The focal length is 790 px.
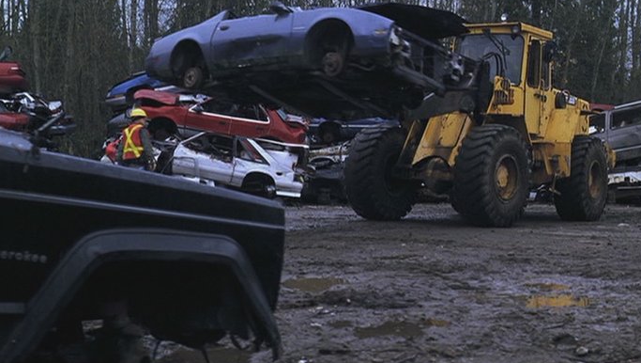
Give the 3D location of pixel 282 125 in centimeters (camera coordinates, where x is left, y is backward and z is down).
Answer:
(83, -1758, -124)

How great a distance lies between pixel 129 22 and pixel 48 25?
2.27m

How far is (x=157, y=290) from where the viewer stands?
10.9 ft

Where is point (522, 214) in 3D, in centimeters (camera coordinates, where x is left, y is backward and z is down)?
(-310, -1221, 51)

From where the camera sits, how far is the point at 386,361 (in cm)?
459

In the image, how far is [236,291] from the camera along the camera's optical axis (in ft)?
10.8

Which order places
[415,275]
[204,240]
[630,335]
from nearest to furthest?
[204,240] < [630,335] < [415,275]

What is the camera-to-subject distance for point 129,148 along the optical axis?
11.0m

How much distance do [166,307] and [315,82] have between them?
5931 millimetres

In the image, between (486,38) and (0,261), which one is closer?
(0,261)

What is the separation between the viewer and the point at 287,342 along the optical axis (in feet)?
16.2

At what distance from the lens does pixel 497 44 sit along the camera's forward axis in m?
11.7

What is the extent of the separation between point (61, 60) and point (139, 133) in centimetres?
1089

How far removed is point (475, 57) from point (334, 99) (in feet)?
8.49

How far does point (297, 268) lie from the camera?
7.73 meters

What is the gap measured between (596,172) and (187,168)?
7122 mm

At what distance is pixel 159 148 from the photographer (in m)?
14.5

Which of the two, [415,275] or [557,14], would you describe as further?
[557,14]

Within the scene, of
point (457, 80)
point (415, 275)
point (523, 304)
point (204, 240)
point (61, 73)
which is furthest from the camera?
point (61, 73)

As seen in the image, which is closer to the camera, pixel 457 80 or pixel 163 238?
pixel 163 238

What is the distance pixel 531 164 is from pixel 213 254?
9.74 metres

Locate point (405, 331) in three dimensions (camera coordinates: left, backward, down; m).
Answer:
(-0.57, -5.30, 1.00)

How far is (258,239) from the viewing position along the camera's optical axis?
3.33m
